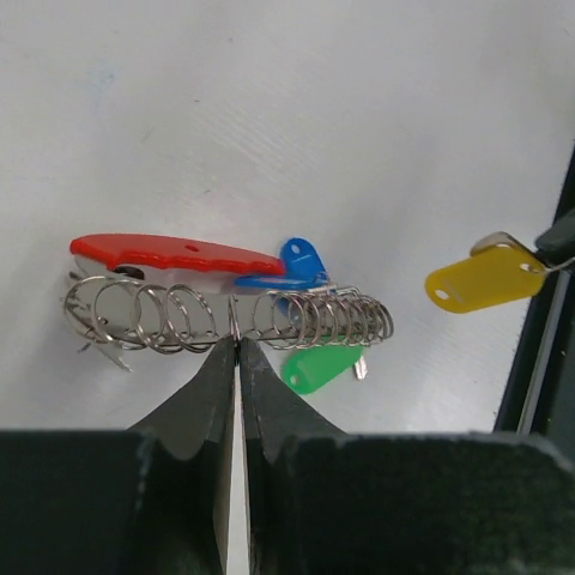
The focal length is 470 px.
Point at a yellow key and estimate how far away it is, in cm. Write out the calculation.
Location: (501, 272)
Edges: (425, 289), (538, 261)
Apparent size = √((538 - 425)² + (289 - 261)²) = 116 px
Real size ≈ 4.5 cm
Depth = focal length · real size / apparent size = 470 · 4.5 / 116 = 18.2 cm
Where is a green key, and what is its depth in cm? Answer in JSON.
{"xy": [309, 368], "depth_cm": 24.7}
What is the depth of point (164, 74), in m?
0.260
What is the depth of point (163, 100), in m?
0.257
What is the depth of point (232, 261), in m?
0.230
